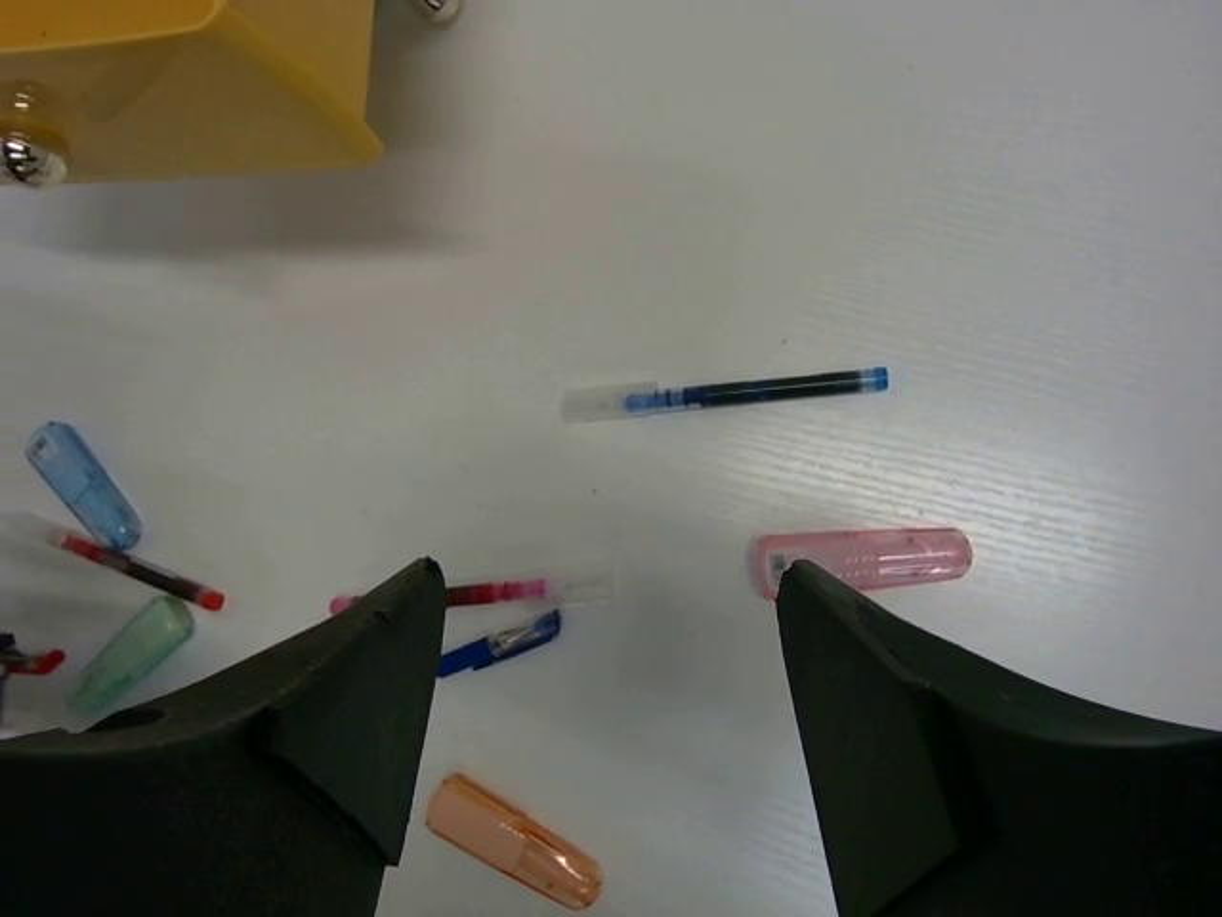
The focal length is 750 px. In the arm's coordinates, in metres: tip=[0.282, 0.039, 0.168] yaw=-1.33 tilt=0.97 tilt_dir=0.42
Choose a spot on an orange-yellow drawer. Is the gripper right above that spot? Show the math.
Orange-yellow drawer: at (121, 86)
Spot straight below the gripper: (724, 555)
Error right in the picture: about -0.159 m
Error up in the picture: about 0.143 m
Picture right, in the arm's axes = (cos(yaw), sin(yaw)) = (cos(-1.33), sin(-1.33)) = (0.238, -0.971)
Picture up, in the arm's axes = (-sin(yaw), cos(yaw)) = (0.971, 0.238)
Move = error right * picture right + error up * picture up = -0.159 * (0.238, -0.971) + 0.143 * (0.971, 0.238) = (0.101, 0.188) m
Target = tip + move = (0.282, 0.039) + (0.101, 0.188) = (0.383, 0.227) m
Length of the move = sqrt(0.101^2 + 0.188^2) = 0.213 m
Lined up (within 0.02 m)? 0.213 >= 0.02, so no
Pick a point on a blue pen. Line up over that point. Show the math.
Blue pen: at (642, 400)
Spot straight below the gripper: (724, 555)
Error right in the picture: about -0.035 m
Error up in the picture: about 0.069 m
Picture right, in the arm's axes = (cos(yaw), sin(yaw)) = (cos(-1.33), sin(-1.33)) = (0.238, -0.971)
Picture up, in the arm's axes = (-sin(yaw), cos(yaw)) = (0.971, 0.238)
Move = error right * picture right + error up * picture up = -0.035 * (0.238, -0.971) + 0.069 * (0.971, 0.238) = (0.059, 0.050) m
Target = tip + move = (0.282, 0.039) + (0.059, 0.050) = (0.341, 0.089) m
Length of the move = sqrt(0.059^2 + 0.050^2) = 0.077 m
Lined up before moving (within 0.02 m)? 0.077 >= 0.02, so no
